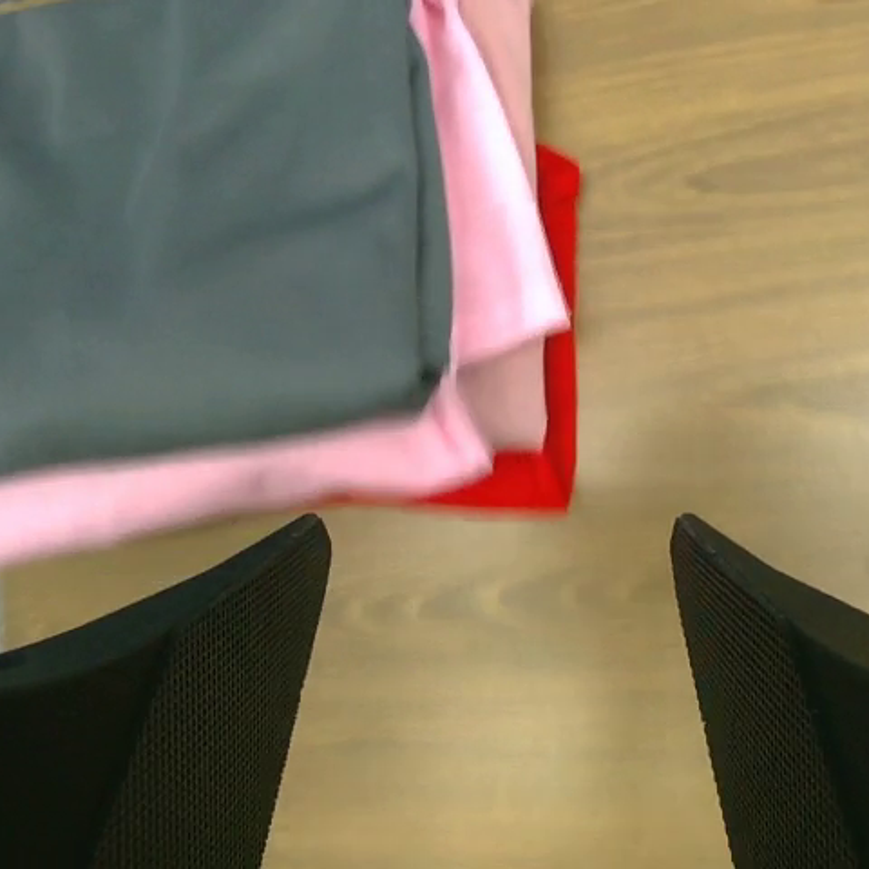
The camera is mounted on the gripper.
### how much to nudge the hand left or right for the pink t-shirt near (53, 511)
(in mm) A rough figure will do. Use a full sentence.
The side offset from the fingertips to the pink t-shirt near (53, 511) works out to 179 mm to the left.

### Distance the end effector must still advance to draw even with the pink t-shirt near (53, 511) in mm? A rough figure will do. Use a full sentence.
In the gripper's forward direction, the gap from the tips to the pink t-shirt near (53, 511) measures 75 mm.

